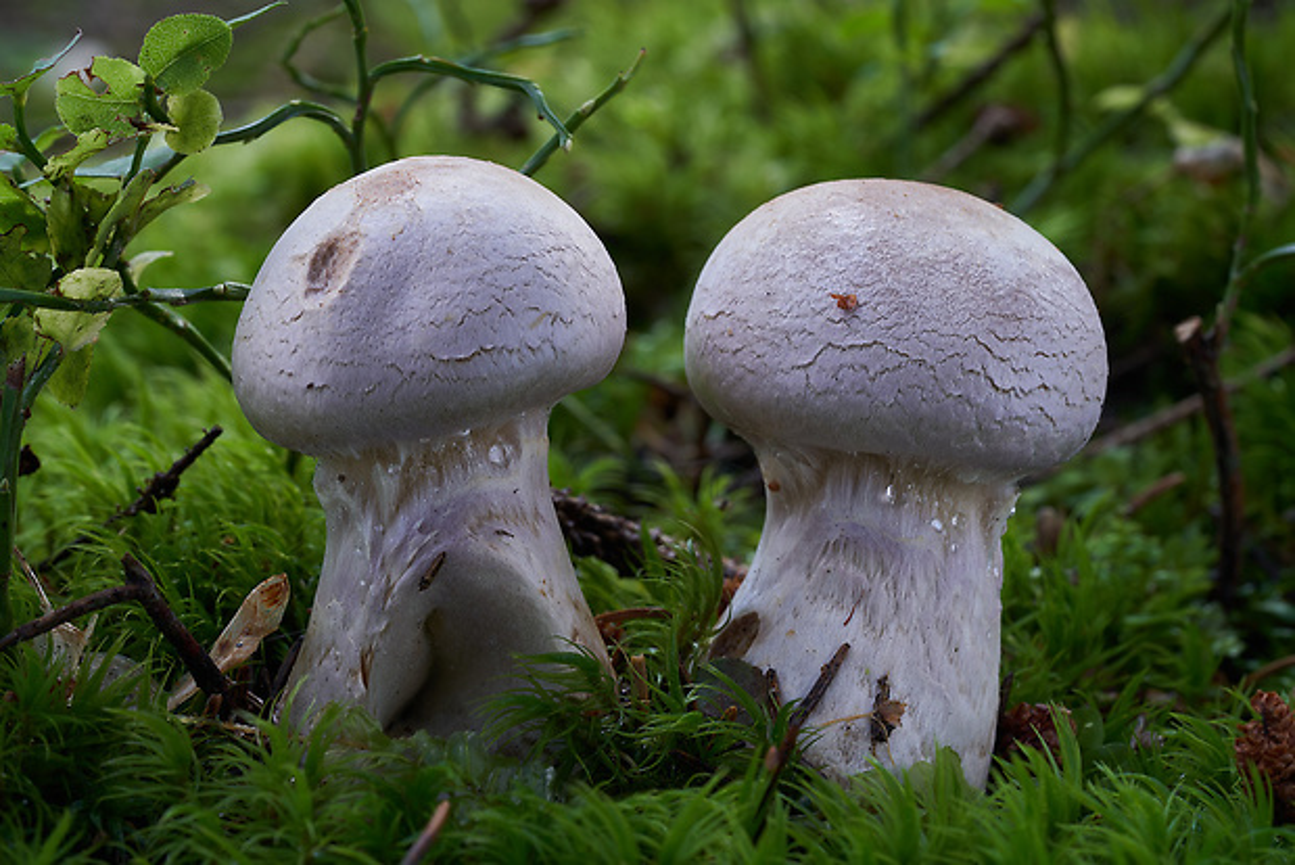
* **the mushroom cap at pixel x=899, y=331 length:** 2 inches.
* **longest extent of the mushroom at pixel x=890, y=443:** 3 inches.
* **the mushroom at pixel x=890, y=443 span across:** 2 inches.
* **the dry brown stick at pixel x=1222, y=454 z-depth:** 11 inches.
